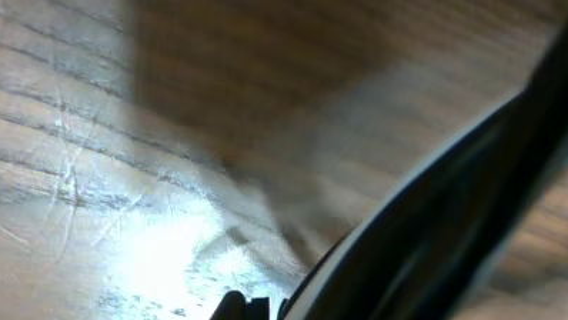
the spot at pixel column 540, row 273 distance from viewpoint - 0.141 m.
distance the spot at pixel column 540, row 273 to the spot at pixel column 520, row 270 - 0.007 m.
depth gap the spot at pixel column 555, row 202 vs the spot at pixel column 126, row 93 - 0.026 m.
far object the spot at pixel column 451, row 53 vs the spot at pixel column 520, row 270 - The spot at pixel column 520, row 270.
